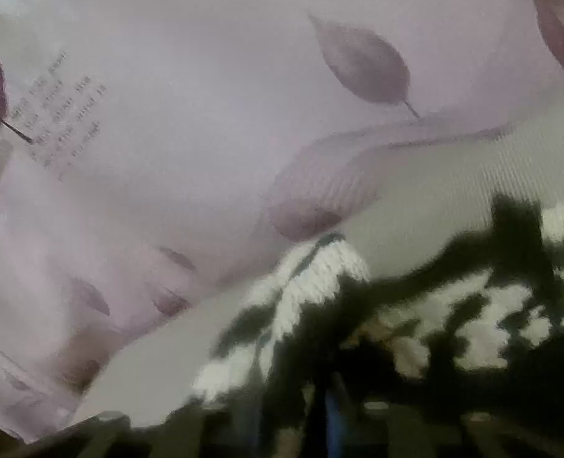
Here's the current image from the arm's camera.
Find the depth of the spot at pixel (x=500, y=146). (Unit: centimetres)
32.0

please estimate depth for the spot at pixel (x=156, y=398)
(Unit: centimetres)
46.4

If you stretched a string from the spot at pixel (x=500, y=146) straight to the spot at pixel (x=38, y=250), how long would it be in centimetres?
61.2

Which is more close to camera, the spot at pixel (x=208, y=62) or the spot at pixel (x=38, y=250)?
spot at pixel (x=208, y=62)

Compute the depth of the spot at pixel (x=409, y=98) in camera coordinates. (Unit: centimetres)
34.8

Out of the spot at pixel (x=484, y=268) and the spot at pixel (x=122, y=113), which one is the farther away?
spot at pixel (x=122, y=113)

